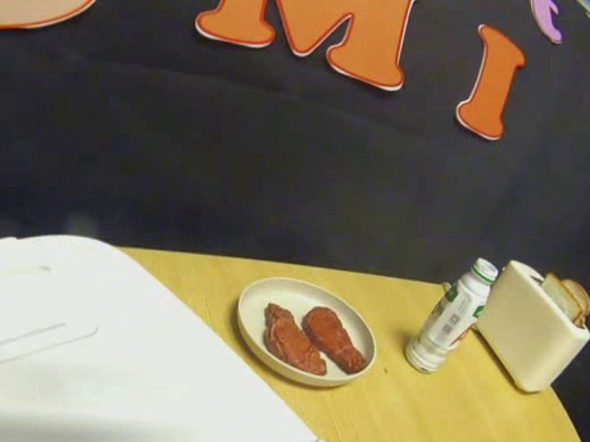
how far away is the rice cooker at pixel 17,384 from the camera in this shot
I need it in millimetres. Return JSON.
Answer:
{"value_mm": 141}
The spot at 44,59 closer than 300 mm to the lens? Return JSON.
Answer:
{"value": false}
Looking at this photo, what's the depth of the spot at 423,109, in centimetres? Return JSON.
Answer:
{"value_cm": 74.8}
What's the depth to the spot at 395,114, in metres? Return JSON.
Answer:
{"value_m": 0.738}
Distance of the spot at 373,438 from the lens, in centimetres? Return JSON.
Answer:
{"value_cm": 42.0}
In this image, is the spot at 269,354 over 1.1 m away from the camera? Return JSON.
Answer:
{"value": false}
